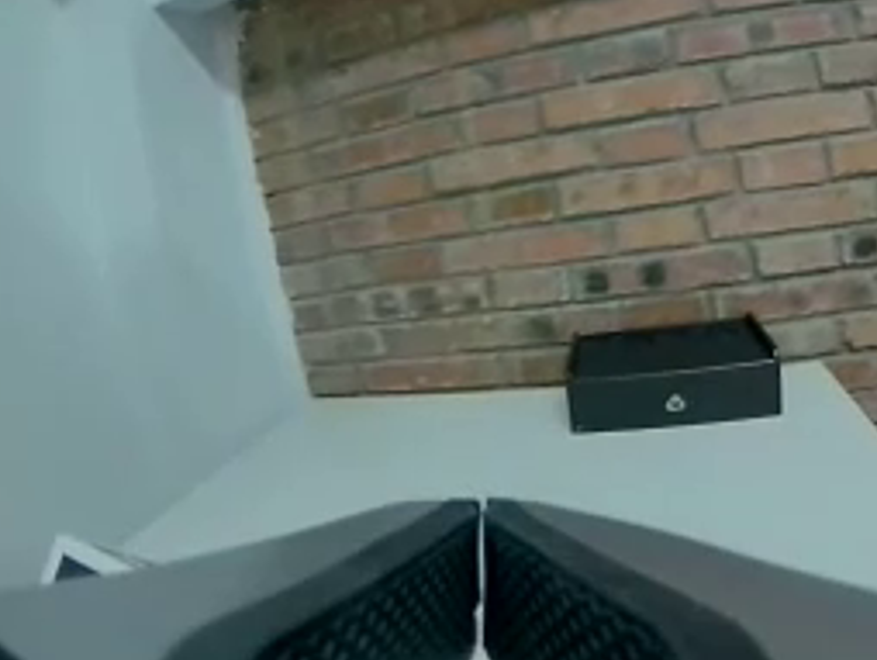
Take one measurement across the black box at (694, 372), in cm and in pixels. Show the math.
Real size ≈ 24.1 cm
Opposite edges: (567, 386), (779, 364)
Apparent size = √((779 - 567)² + (386 - 364)²) = 213 px
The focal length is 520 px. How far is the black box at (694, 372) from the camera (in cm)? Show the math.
Distance from the camera = focal length × real size / apparent size = 520 × 24.1 / 213 = 58.8 cm
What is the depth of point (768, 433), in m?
0.506
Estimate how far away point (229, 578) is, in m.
0.071
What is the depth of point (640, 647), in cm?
6.2
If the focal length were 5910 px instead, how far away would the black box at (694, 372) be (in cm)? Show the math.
Distance from the camera = focal length × real size / apparent size = 5910 × 24.1 / 213 = 668.7 cm
